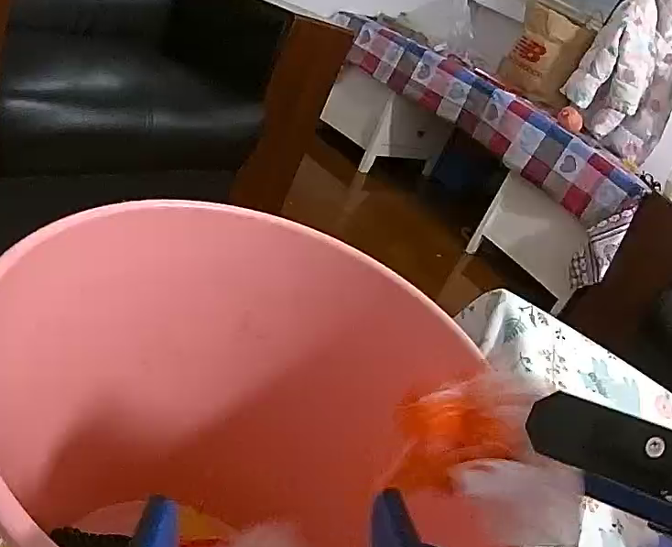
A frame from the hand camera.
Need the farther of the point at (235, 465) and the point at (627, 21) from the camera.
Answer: point at (627, 21)
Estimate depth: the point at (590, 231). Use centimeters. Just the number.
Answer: 148.7
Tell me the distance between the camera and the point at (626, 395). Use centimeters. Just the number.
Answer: 38.0
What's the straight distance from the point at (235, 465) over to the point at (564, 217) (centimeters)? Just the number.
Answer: 149.5
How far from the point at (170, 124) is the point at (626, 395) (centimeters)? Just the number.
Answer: 86.1
